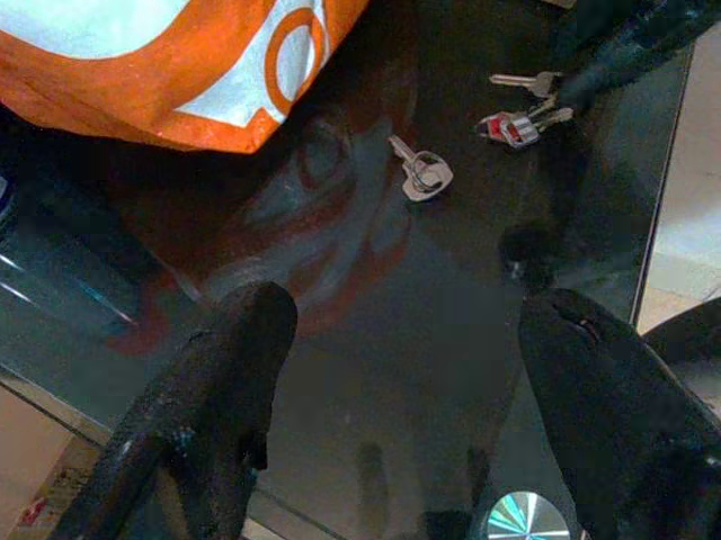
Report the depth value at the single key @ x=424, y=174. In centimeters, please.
24.9
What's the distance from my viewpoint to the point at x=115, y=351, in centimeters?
23.2
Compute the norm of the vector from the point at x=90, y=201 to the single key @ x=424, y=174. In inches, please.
8.0
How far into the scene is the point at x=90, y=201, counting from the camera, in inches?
11.1
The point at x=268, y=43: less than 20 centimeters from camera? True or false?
false
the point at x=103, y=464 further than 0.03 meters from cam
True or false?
true
